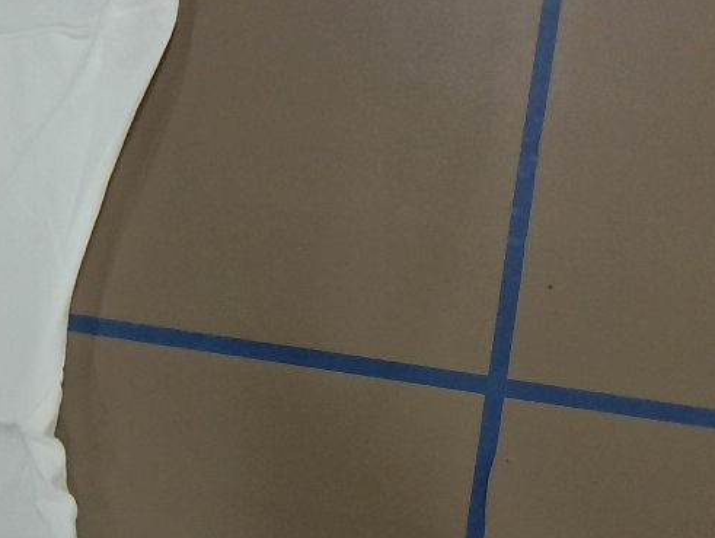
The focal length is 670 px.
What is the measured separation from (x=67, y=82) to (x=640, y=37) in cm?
31.6

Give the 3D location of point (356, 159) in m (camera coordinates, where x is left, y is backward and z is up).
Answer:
(0.001, -0.370, 0.060)

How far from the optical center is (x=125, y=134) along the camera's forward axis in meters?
0.37

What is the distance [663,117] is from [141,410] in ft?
1.07

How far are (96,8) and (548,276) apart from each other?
29.1 centimetres

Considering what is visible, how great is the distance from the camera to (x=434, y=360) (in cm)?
36.5

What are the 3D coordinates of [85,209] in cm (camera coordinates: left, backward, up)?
(14.9, -36.5, 3.3)

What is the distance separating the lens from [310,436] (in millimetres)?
364

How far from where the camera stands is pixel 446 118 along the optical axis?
14.58 inches

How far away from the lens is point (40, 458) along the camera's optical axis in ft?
1.17

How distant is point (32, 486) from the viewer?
35.8 centimetres

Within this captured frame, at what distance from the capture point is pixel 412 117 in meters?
0.37

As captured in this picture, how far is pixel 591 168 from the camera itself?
368 millimetres

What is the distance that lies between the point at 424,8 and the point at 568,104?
9.5 centimetres

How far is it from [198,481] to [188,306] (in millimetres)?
95

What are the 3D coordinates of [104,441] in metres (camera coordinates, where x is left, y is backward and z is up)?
(0.139, -0.365, -0.094)

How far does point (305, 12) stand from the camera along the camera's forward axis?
37.4cm

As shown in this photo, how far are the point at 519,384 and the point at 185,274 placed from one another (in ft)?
0.62
